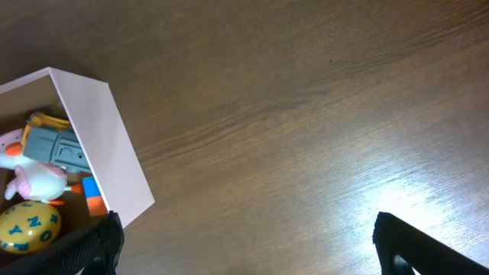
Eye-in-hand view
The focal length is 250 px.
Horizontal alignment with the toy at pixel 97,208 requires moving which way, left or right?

Looks like left.

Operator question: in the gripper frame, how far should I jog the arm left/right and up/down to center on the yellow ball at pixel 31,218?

Move 10.4 in to the left and 5.9 in down.

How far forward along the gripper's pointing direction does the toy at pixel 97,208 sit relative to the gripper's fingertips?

Roughly 6.7 in ahead of the tips.

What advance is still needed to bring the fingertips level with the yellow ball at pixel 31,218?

The yellow ball at pixel 31,218: 6.4 in.

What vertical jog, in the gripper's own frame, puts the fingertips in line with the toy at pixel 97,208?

The TCP, moving up or down in the end effector's frame to center on the toy at pixel 97,208, needs to go 5.5 in down.

